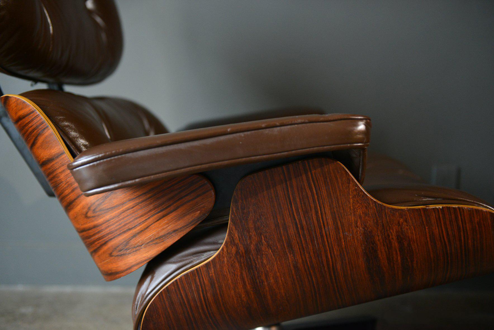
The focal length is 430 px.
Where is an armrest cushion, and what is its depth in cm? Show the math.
Location: (214, 148)
Edge pixels: (70, 171), (369, 124)
Apparent size = √((369 − 70)² + (171 − 124)²) = 303 px
Physical size ≈ 31.2 cm
Distance from the camera = focal length × physical size ÷ apparent size = 430 × 31.2 ÷ 303 = 44.3 cm
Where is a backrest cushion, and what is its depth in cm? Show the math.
Location: (94, 118)
Edge pixels: (21, 94), (167, 131)
Apparent size = √((167 − 21)² + (131 − 94)²) = 151 px
Physical size ≈ 24.9 cm
Distance from the camera = focal length × physical size ÷ apparent size = 430 × 24.9 ÷ 151 = 70.9 cm
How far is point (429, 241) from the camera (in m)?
0.514
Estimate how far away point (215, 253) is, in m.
0.507
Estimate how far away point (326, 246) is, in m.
0.503
